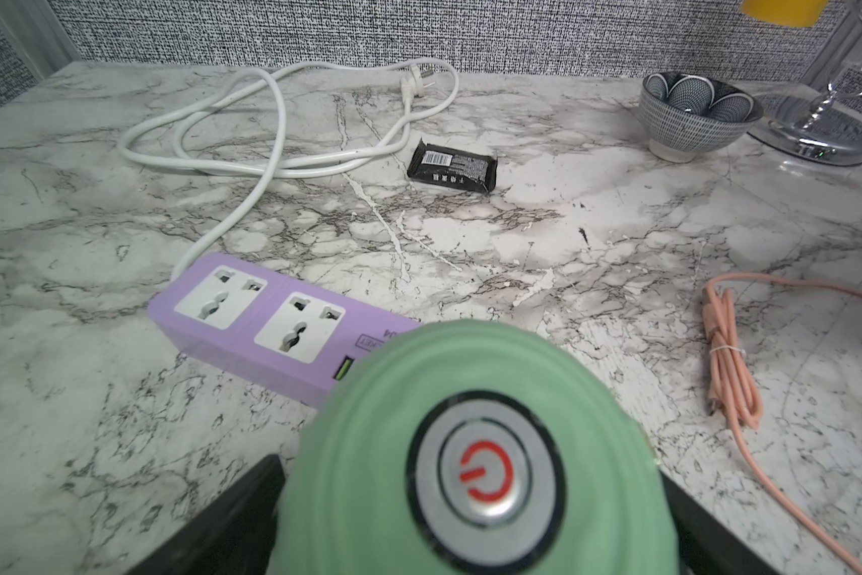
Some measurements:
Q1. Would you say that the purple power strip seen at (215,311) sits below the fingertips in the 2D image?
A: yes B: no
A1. B: no

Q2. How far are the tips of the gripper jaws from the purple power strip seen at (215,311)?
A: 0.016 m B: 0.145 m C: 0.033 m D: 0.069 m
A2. B: 0.145 m

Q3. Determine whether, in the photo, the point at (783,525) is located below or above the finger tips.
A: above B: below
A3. B: below

